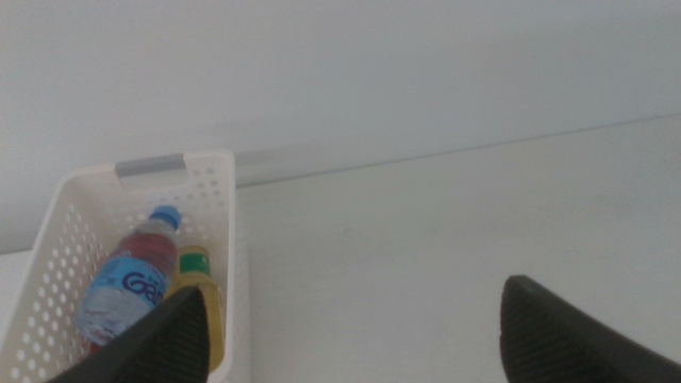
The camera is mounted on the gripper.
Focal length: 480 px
How far is the bottle at <126, 290> from me, looking through this camera, in mm? No need to be exact. Answer in JSON.
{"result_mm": 446}
Is the bottle at <126, 290> rightward of where the gripper currently is? Answer in JSON.
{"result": false}
